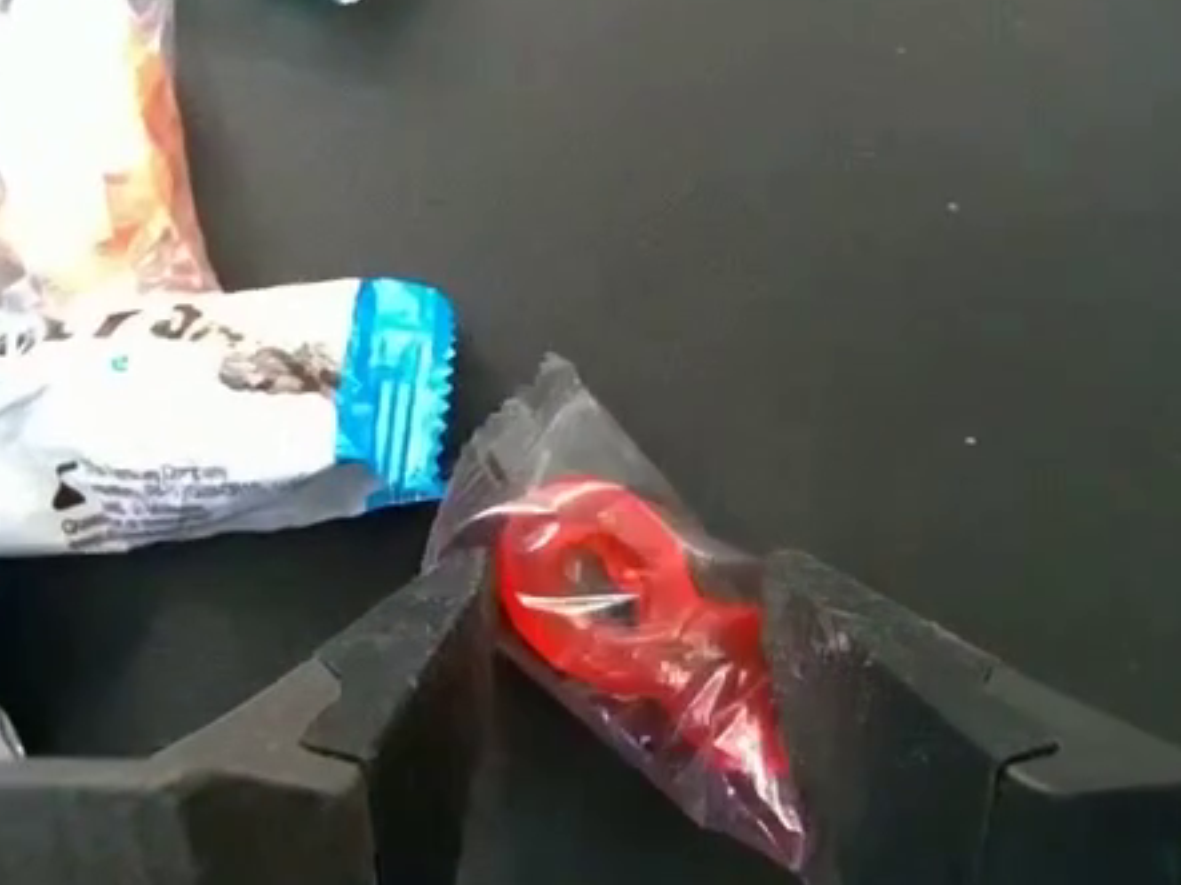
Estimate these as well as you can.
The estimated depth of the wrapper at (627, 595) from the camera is 0.103 meters.
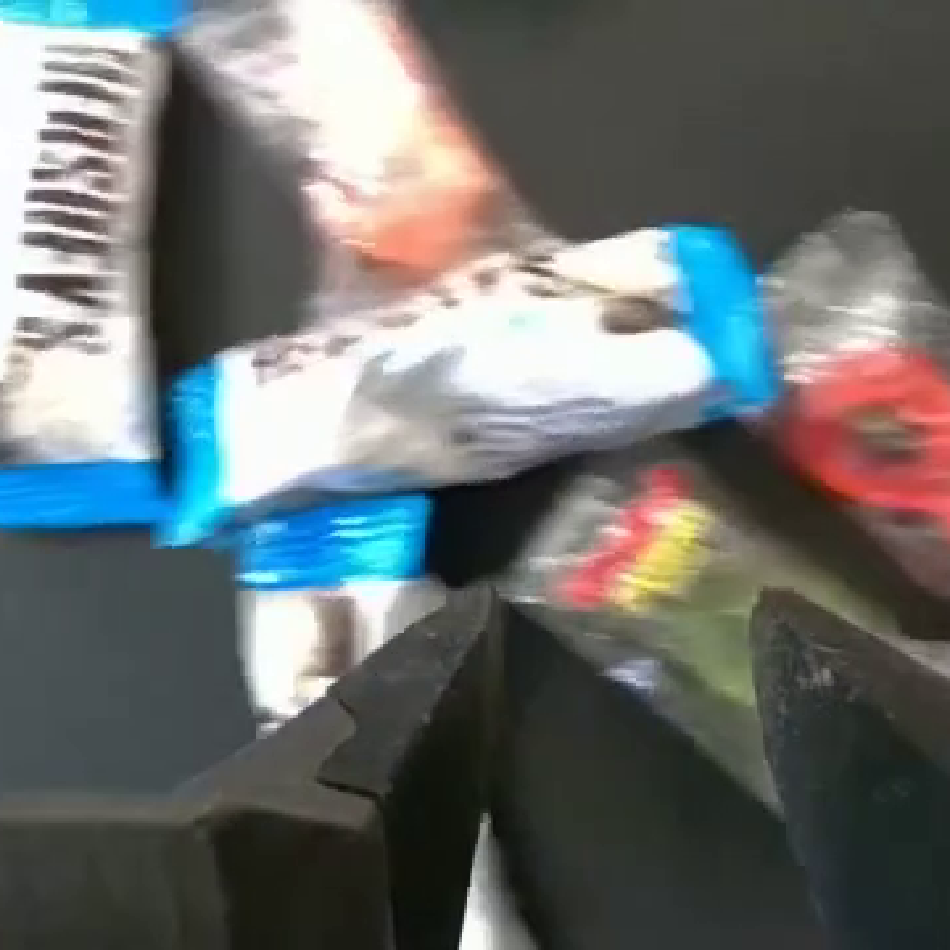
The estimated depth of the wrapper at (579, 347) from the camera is 0.123 meters.
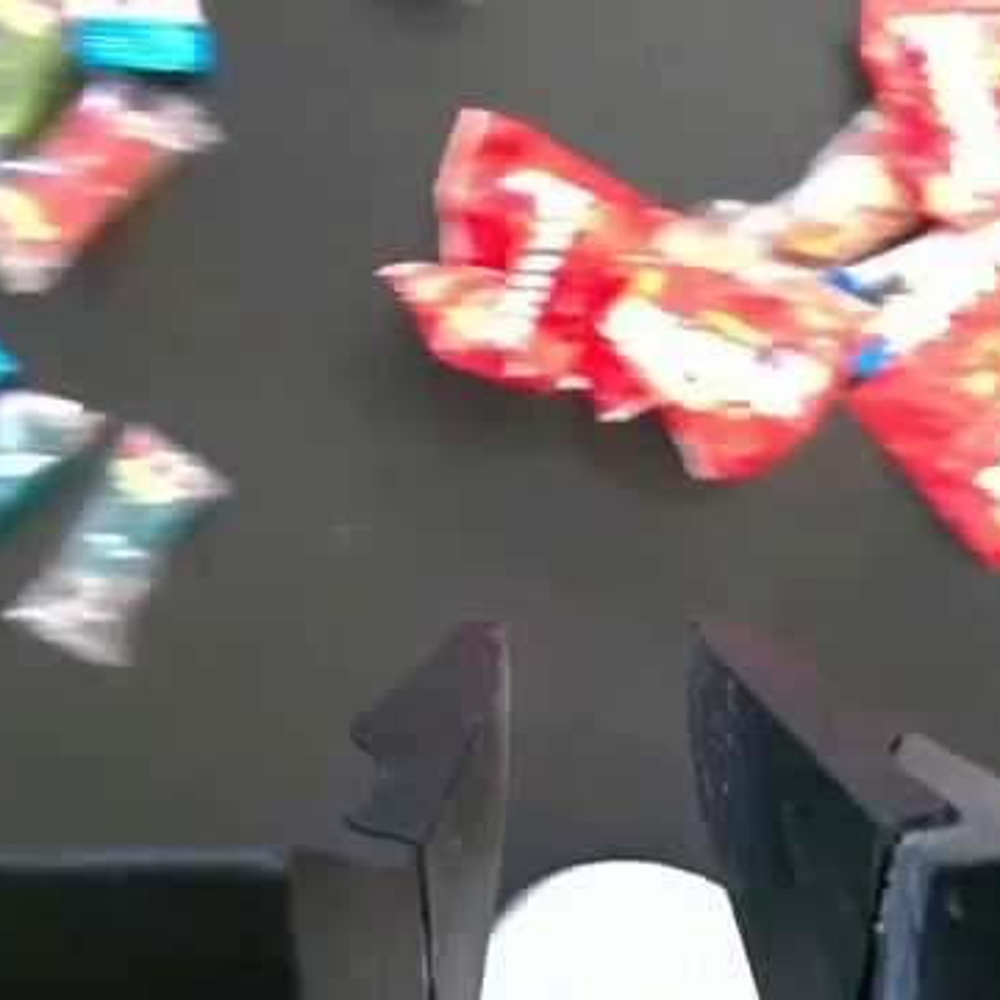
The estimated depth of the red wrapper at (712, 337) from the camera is 0.269 meters.
